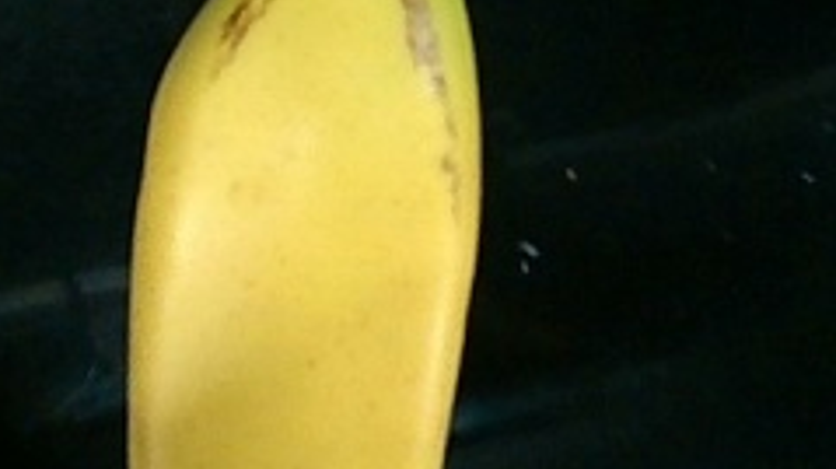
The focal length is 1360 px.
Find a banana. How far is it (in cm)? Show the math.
Location: (309, 166)
Opposite edges: (131, 366), (453, 382)
Apparent span = √((453 - 131)² + (382 - 366)²) = 322 px
Physical span ≈ 3.3 cm
Distance = focal length × physical span / apparent span = 1360 × 3.3 / 322 = 13.9 cm
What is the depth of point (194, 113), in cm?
13.5
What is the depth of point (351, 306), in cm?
13.7
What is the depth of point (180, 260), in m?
0.136
